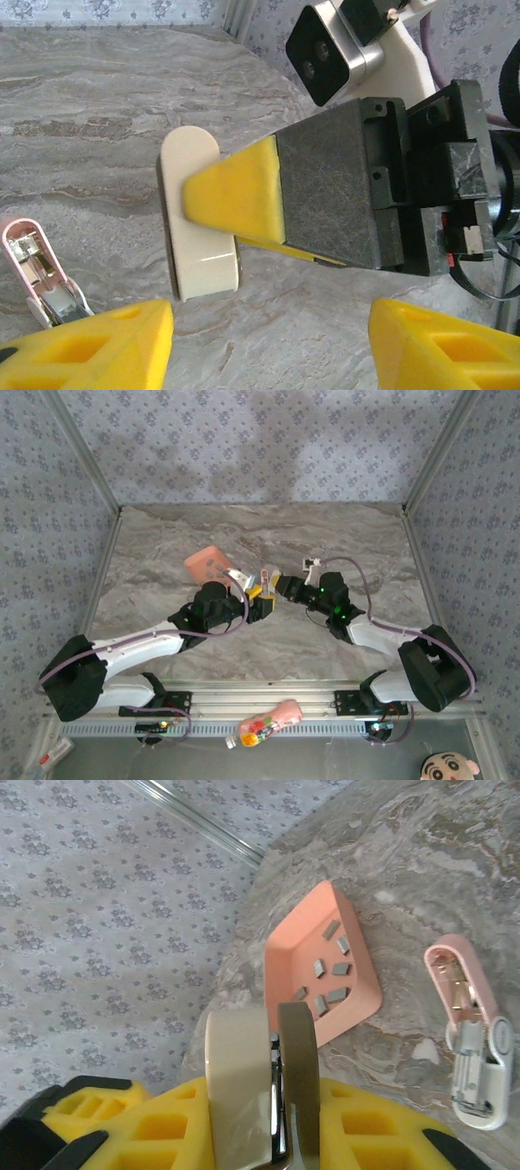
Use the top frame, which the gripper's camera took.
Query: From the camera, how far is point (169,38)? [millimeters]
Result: ~606 mm
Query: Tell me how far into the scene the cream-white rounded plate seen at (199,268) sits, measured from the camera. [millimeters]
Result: ~117 mm
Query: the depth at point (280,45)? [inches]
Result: ~28.8 in
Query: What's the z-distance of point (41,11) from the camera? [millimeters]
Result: ~480 mm
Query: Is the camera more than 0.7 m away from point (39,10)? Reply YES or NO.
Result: NO
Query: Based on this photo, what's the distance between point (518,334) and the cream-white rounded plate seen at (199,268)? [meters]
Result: ~0.462 m
